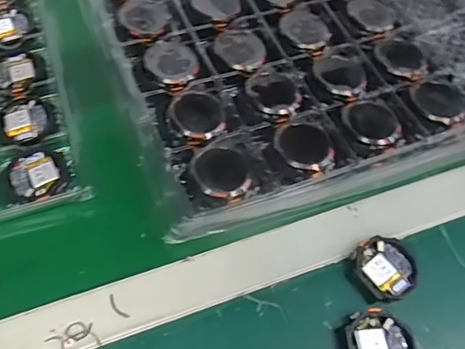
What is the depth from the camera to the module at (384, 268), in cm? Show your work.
Edges: (353, 268), (417, 268)
Real size parallel to the image plane ≈ 4.9 cm
Apparent size = 417 - 353 = 64 px
Focal length ≈ 460 px
Depth = focal length · real size / apparent size = 460 · 4.9 / 64 = 35.2 cm
